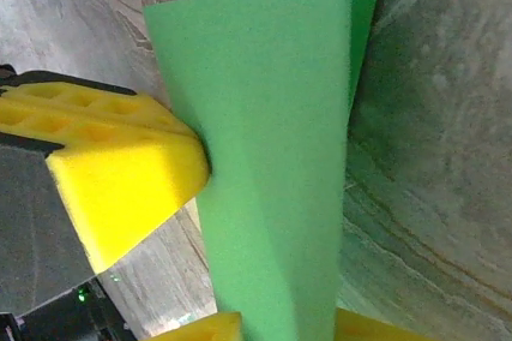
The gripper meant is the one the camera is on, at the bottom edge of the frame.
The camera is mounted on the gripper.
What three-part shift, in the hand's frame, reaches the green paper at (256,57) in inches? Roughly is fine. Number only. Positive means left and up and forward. [+0, +2, +1]
